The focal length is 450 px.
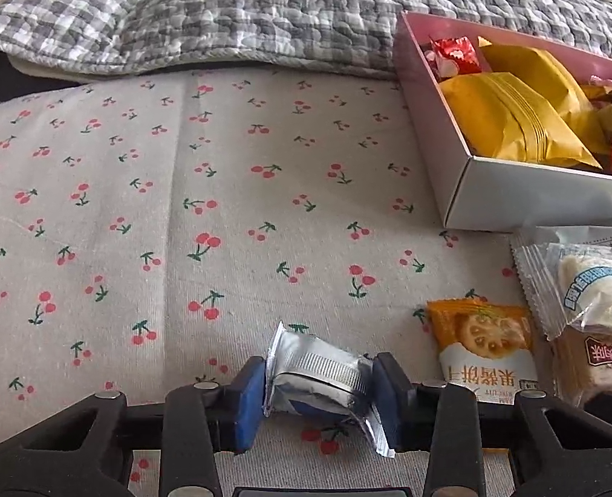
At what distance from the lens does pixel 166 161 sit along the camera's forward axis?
10.37 inches

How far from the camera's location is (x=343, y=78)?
345mm

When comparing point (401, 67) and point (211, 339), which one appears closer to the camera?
point (211, 339)

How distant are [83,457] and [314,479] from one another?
0.326 ft

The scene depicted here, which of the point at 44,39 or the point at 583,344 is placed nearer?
the point at 583,344

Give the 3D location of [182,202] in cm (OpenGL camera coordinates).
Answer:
(-6.7, 2.5, -23.9)

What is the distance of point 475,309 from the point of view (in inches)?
7.28

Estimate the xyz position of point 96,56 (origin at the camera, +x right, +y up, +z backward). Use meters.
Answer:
(-0.180, 0.164, -0.332)

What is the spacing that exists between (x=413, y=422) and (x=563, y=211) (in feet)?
0.56

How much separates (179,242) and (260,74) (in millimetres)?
184

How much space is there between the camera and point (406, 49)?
0.971 ft

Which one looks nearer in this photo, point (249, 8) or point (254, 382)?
point (254, 382)

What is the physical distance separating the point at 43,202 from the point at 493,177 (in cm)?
24.8

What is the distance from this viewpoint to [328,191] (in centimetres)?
25.2

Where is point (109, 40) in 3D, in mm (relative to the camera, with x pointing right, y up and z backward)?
(-180, 189, -351)

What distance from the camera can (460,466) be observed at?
0.222 ft

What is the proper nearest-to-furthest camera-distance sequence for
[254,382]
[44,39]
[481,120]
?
[254,382]
[481,120]
[44,39]

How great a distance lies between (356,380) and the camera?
136 millimetres

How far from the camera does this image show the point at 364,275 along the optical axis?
212 mm

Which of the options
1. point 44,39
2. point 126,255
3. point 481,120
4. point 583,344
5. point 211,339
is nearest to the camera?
point 583,344

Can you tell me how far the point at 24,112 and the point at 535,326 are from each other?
0.38 m

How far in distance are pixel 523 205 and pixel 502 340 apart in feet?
0.25

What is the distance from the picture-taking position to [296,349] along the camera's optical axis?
14.6 cm
